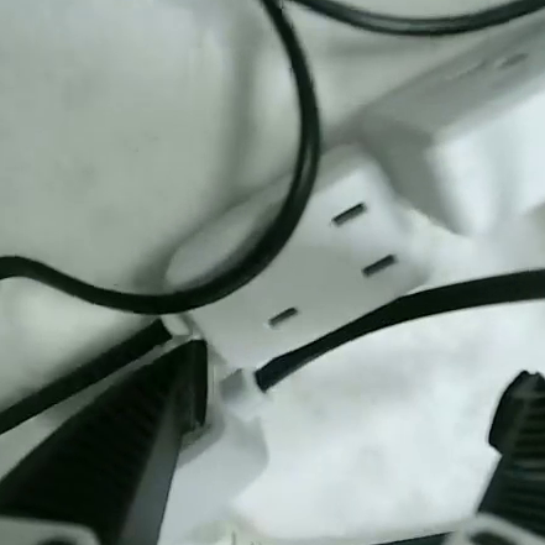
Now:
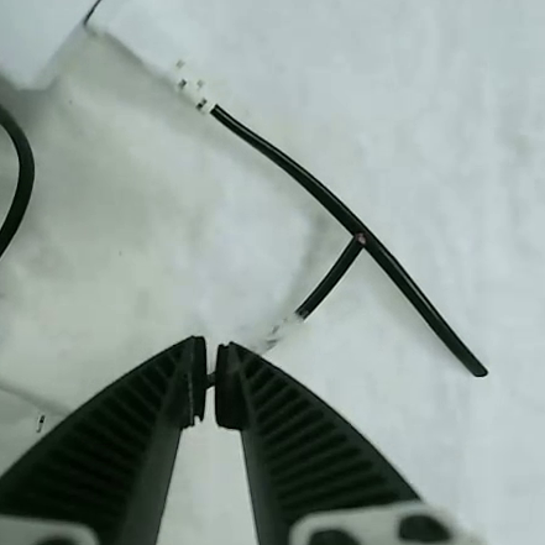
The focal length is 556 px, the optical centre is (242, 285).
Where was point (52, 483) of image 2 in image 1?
on the gripper
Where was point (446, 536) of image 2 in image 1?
on the gripper
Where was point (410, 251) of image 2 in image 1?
out of view
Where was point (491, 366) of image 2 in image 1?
out of view
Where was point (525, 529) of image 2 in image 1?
out of view
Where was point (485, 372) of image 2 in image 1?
out of view
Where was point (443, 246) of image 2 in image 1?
out of view
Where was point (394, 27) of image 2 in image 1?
out of view
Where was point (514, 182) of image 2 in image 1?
out of view
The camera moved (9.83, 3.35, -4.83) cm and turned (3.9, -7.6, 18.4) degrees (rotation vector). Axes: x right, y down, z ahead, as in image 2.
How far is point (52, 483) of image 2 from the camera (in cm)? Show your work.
Match in image 1: it moves with the camera, so can't triangulate
Depth ≈ 8.7 cm
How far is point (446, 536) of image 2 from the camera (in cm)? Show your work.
Match in image 1: it moves with the camera, so can't triangulate
Depth ≈ 7.5 cm
